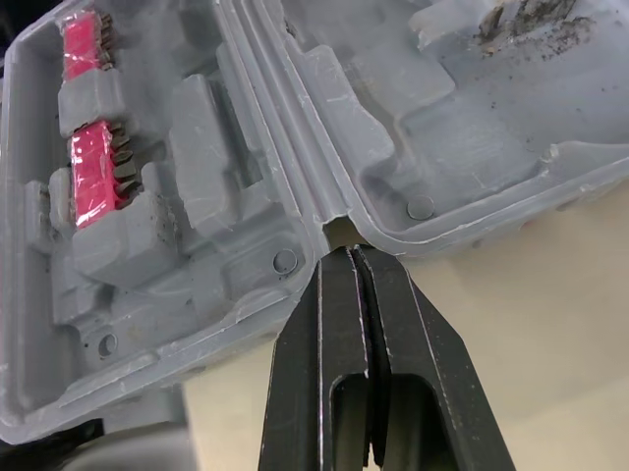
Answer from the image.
(1) Range to the spot at pixel [273, 54]? Answer in a sentence.
Solution: I'd say 12.8 cm.
(2) How far is the spot at pixel [183, 108] located from the hinge notch seen at [350, 253]? Tell me briefly.
Solution: Straight line: 9.3 cm.
(3) What's the distance from my viewpoint to the hinge notch seen at [350, 253]? Tell me briefly.
Solution: 9.1 cm or so.
(4) I want to know how far the spot at pixel [419, 26] is from the camera. Tell me briefly.
Solution: Somewhere near 13.1 cm.
(5) Tell me the distance from the camera to the spot at pixel [428, 26]. Tell me briefly.
Solution: 12.9 cm.
(6) Straight-line distance, the spot at pixel [273, 54] to the spot at pixel [428, 26]? Tell me briefly.
Solution: About 5.3 cm apart.
